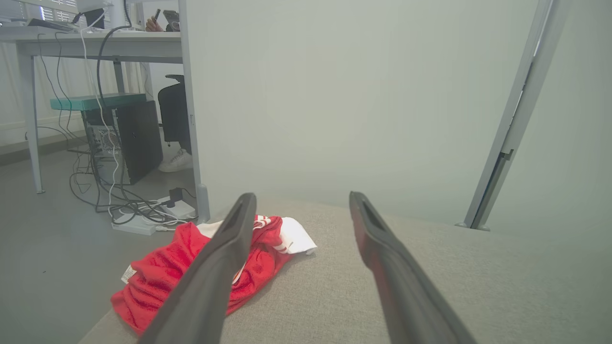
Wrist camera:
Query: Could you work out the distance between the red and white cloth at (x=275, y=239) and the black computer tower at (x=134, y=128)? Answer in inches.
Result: I get 61.6 inches.
